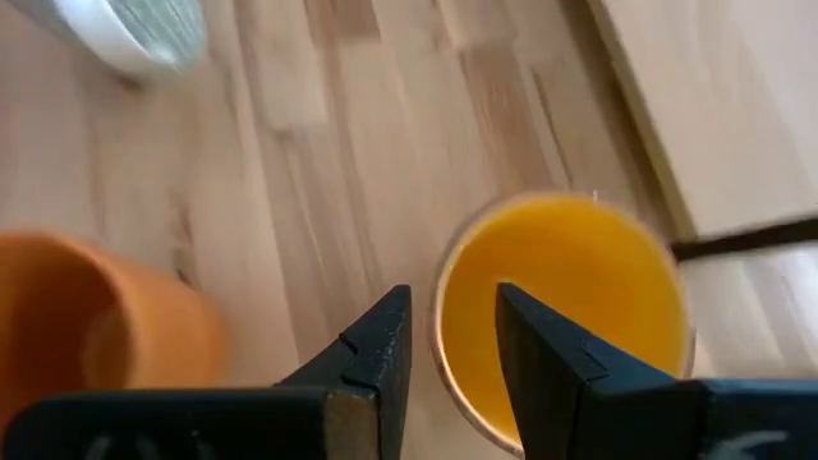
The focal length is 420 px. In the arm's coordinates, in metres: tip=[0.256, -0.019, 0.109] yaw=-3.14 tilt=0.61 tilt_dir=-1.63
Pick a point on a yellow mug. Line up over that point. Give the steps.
Yellow mug: pixel (555, 243)
Spot straight below the gripper: (426, 318)
Offset right in the picture: about 0.042 m
Offset up in the picture: about 0.024 m
Picture right, in the arm's axes = (cos(yaw), sin(yaw)) = (cos(-3.14), sin(-3.14)) = (-1.000, -0.002)
Picture up, in the arm's axes = (-sin(yaw), cos(yaw)) = (0.002, -1.000)
Move = offset right * picture right + offset up * picture up = 0.042 * (-1.000, -0.002) + 0.024 * (0.002, -1.000) = (-0.042, -0.024) m
New position = tip + move = (0.256, -0.019) + (-0.042, -0.024) = (0.214, -0.043) m
Length of the move = sqrt((-0.042)^2 + (-0.024)^2) = 0.048 m
Lined up before the move (within 0.02 m)? 0.048 >= 0.02, so no
